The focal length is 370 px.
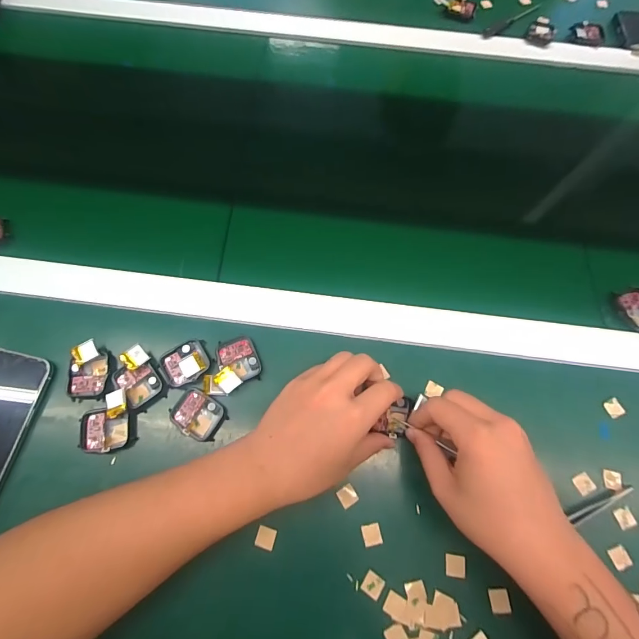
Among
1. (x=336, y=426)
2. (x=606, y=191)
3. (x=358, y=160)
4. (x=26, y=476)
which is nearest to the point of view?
(x=336, y=426)

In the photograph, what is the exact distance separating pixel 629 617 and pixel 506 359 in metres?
0.20

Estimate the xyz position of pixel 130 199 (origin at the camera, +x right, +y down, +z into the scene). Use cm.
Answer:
(-36.8, -23.2, 68.9)

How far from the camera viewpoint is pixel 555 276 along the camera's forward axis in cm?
48.0

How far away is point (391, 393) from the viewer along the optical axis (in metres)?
0.31

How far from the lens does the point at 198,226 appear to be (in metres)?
0.82

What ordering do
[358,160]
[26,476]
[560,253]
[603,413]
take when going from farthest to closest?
[358,160], [560,253], [603,413], [26,476]

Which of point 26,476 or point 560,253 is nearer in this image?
point 26,476

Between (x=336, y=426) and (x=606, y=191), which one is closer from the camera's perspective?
(x=336, y=426)

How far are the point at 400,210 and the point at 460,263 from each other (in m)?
0.60

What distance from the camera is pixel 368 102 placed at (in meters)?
0.95

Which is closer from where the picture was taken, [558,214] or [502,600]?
[502,600]

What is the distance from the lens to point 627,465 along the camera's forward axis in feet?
1.23

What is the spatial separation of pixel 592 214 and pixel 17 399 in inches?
41.77

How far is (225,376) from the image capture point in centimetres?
34.4

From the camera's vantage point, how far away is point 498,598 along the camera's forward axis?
1.082ft

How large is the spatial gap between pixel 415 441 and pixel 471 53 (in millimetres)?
572

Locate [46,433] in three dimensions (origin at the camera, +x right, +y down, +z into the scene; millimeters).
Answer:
(-255, 105, 336)

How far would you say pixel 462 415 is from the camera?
0.29 meters

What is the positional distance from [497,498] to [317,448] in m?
0.13

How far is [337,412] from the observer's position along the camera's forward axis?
0.28 meters

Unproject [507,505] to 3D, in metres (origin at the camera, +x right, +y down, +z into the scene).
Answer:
(0.125, 0.125, 0.269)

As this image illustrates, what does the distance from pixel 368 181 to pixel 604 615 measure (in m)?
0.98
